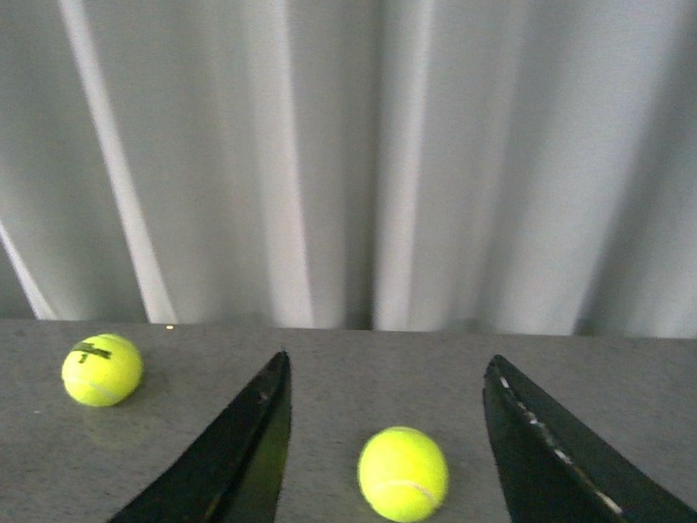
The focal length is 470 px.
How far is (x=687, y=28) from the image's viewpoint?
0.40m

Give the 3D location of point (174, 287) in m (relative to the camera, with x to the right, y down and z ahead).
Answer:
(-0.203, 0.030, 0.539)

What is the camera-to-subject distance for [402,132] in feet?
1.40

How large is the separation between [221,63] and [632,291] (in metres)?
0.53

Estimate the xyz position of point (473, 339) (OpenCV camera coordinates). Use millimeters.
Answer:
(149, 94, 560)

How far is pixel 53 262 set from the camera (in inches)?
21.10

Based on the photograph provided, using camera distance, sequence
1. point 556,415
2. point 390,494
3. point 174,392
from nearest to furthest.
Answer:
point 556,415
point 390,494
point 174,392

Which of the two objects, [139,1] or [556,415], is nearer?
[556,415]

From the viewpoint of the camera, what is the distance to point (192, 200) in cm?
49.9

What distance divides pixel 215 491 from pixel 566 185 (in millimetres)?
471

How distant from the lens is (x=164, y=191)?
1.568 feet

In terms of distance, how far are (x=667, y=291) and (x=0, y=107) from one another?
73.6cm

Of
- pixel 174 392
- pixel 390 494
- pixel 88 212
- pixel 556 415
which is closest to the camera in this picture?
pixel 556 415

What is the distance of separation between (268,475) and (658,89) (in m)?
0.47

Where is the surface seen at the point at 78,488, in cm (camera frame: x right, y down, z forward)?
(-22.8, 19.2, 38.6)

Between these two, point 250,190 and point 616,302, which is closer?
point 250,190

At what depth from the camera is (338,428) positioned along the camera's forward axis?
0.44 meters

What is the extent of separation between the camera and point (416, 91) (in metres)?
0.40

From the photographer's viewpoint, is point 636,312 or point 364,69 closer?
point 364,69

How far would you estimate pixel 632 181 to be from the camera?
0.47 meters

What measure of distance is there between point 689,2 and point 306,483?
20.00 inches

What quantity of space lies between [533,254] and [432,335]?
15.0cm

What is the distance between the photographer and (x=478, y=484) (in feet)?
1.28
